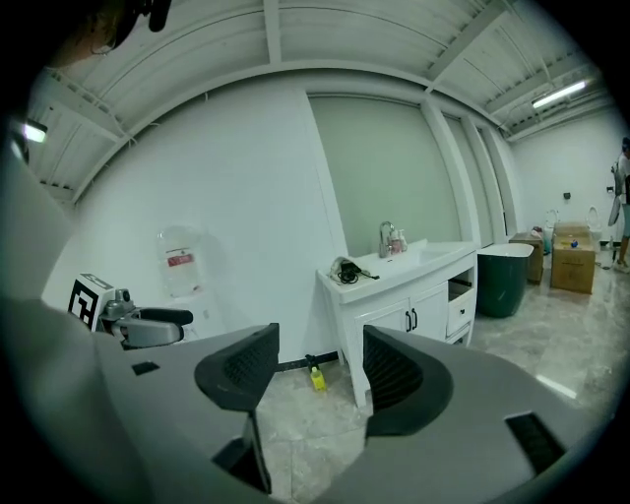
the surface at (183, 220) distance from lens = 95.4 cm
estimated depth of the surface at (425, 190) = 134.2 cm
the surface at (405, 156)–the surface at (425, 190) distance = 43.7 cm
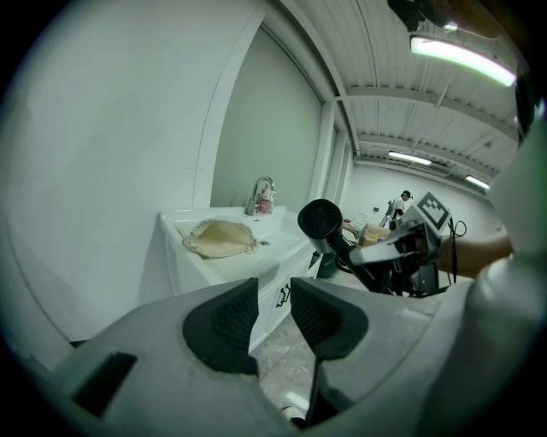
the surface at (275, 282) distance from lens = 42.5 cm
estimated depth of the surface at (359, 188) = 407.3 cm
the surface at (359, 160)–the surface at (292, 181) distance = 391.5 cm
